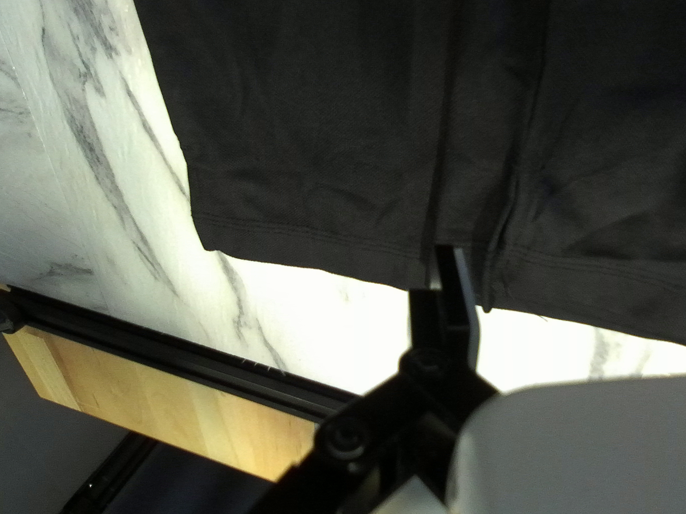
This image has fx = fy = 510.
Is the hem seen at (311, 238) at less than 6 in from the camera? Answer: no
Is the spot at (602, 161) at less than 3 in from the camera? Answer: no
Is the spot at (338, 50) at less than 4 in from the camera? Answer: no
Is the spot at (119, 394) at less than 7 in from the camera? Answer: no
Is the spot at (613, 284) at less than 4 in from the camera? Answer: no
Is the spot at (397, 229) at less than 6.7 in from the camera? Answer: no
